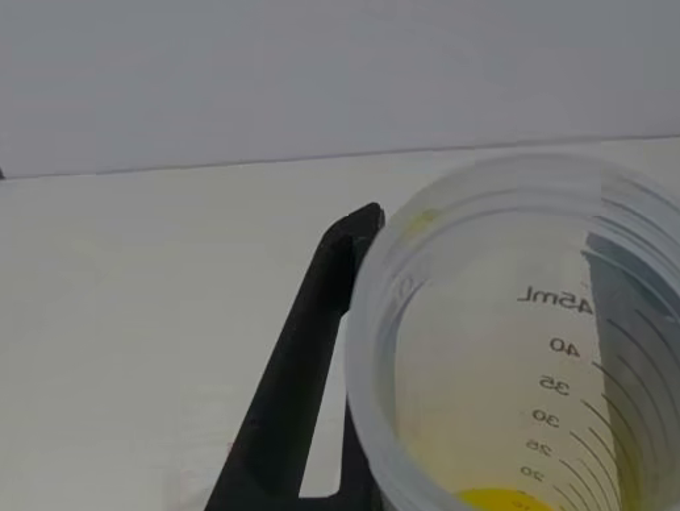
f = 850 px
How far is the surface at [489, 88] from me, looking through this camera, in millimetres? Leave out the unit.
358
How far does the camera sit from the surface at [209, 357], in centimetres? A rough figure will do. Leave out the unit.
33
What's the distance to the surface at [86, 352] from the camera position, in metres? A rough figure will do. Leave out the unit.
0.33
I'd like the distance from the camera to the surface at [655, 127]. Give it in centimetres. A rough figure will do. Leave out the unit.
38
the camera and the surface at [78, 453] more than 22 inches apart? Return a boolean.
false
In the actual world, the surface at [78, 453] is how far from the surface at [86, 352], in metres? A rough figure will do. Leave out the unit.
0.04
